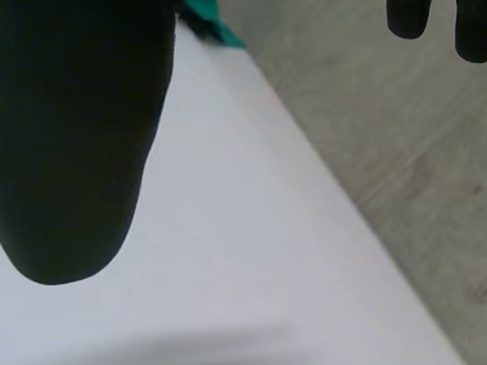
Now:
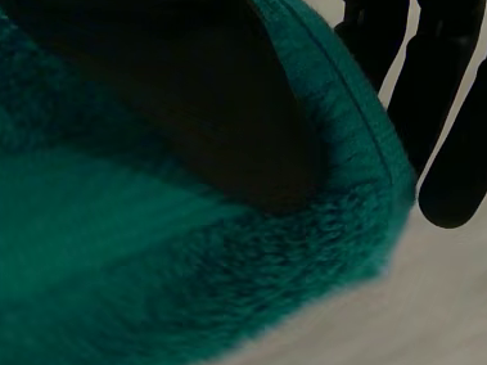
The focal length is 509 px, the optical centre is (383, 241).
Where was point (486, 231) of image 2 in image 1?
out of view
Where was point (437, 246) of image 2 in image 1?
out of view
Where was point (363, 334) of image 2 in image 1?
out of view
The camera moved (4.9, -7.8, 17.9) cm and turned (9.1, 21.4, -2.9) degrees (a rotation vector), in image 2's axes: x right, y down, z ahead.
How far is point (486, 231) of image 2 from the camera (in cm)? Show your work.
Same point in image 1: out of view, so can't triangulate
Depth by eye ≈ 51.3 cm
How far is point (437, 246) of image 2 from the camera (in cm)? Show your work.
Same point in image 1: out of view, so can't triangulate
Depth by eye ≈ 51.1 cm
